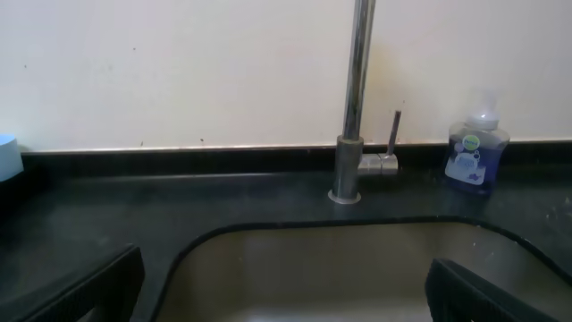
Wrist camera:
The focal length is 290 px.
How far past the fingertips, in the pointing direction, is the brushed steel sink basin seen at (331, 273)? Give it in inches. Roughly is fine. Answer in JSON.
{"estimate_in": 9}

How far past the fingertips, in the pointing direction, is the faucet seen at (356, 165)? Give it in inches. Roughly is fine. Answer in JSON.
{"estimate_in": 11}

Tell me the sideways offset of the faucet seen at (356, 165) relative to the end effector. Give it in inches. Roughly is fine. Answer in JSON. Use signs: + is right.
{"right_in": 4}

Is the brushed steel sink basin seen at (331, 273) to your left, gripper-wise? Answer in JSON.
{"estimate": false}

